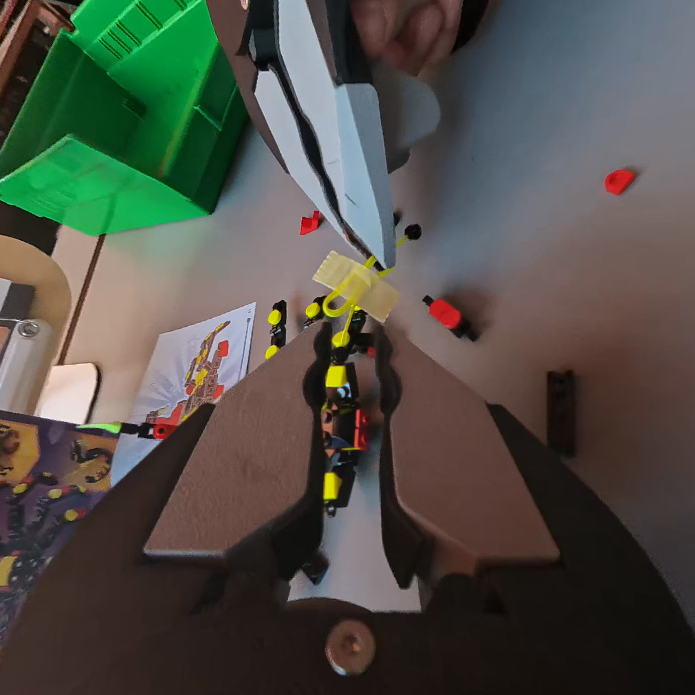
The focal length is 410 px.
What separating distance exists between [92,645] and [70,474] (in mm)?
238

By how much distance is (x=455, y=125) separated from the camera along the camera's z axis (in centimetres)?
21.2

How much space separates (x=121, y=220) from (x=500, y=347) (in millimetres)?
399

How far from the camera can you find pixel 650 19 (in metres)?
0.167

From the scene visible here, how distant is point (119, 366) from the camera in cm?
35.0

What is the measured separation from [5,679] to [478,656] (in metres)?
0.058

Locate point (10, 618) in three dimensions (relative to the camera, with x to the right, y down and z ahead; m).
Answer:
(-0.176, 0.142, 0.211)

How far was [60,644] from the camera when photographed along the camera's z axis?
0.053 m

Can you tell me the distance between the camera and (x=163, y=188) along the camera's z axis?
305 mm

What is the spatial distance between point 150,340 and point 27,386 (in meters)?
0.085

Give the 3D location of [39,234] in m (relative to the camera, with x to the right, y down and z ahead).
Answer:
(-1.214, -0.445, 1.654)

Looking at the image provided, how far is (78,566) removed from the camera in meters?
0.062

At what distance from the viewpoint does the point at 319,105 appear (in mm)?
151

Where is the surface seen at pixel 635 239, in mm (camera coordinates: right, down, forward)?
(102, -38, 142)

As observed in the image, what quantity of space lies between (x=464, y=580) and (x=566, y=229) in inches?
5.74

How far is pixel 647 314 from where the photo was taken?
132 mm

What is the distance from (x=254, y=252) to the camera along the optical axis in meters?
0.285
